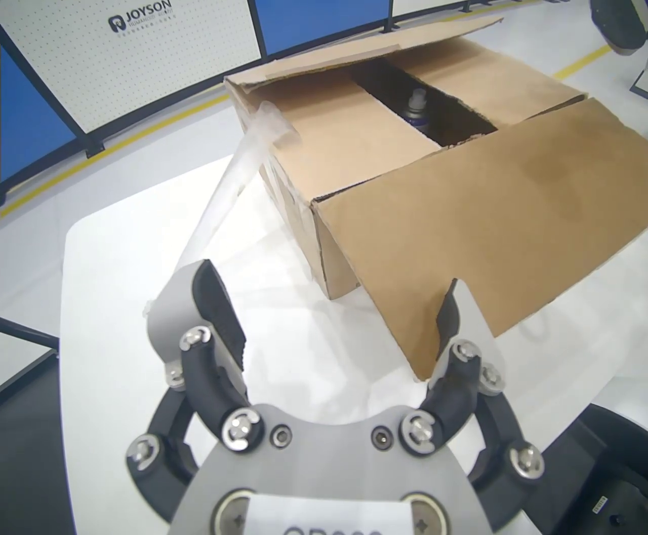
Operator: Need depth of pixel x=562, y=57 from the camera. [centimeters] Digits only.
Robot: 193.4
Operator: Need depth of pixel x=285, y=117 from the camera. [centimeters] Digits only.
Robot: 21.8
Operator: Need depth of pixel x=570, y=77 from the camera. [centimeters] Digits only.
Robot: 172.8
